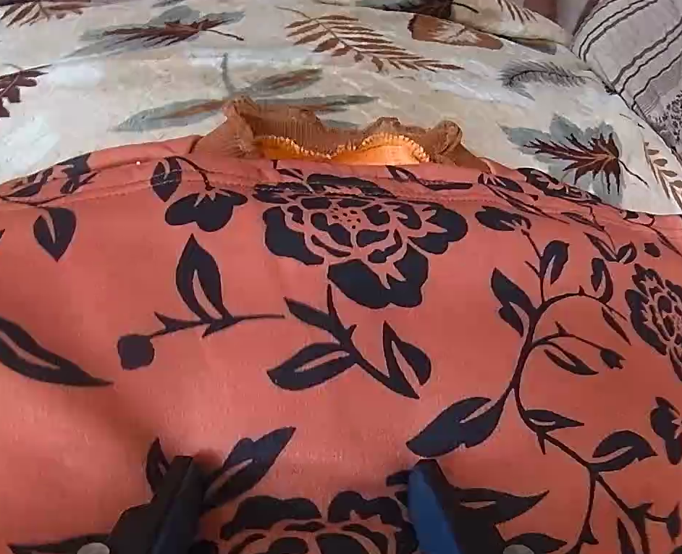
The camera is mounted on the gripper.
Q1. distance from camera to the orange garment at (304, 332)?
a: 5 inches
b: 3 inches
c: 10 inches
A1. a

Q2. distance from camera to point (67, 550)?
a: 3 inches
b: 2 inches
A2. a

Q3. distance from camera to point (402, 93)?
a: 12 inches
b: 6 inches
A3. a

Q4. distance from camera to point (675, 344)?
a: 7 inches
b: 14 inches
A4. a

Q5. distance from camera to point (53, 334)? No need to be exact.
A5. 4 inches

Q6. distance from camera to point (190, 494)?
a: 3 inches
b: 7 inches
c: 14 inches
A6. a

